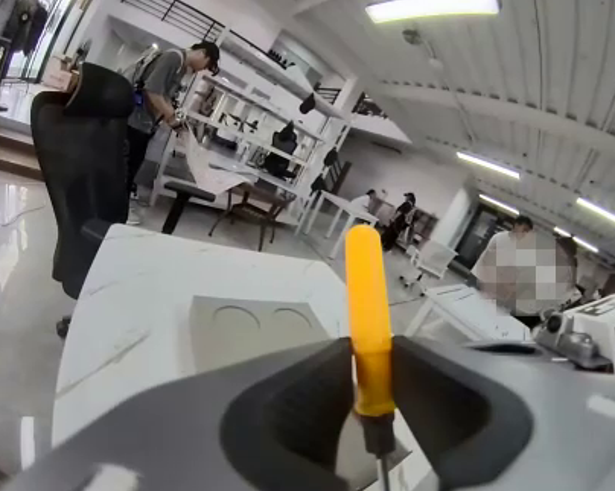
Query: From the viewpoint of this shot, is the yellow screwdriver at pixel <367, 306> under 20 cm away? (Y/N)
Result: Y
Query: From the viewpoint of this shot, is the spot at pixel <242, 52> under 400 cm away? (Y/N)
Result: Y
Query: From the viewpoint of this shot, is the spot at pixel <247, 26> under 290 cm away? (Y/N)
Result: N
